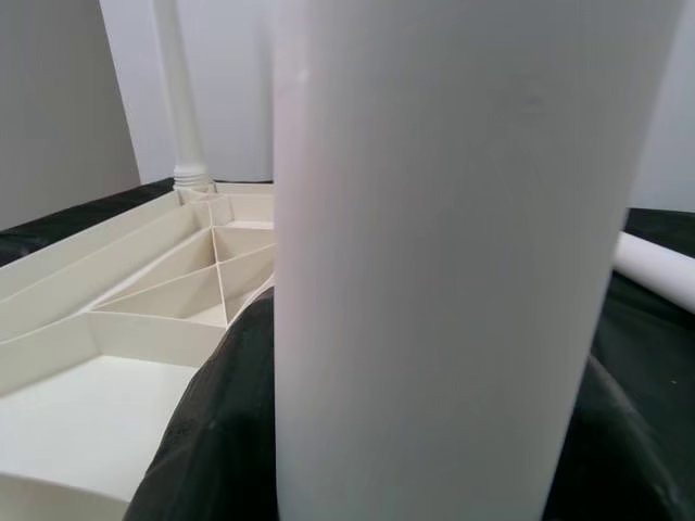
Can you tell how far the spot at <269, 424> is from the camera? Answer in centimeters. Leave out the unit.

6

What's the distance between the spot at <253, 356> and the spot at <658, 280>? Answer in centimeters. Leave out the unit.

33

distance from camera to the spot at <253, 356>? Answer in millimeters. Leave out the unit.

64

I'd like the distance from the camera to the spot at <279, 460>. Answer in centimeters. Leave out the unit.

6

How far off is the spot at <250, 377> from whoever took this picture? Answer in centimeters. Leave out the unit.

6

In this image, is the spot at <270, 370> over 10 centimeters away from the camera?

nope

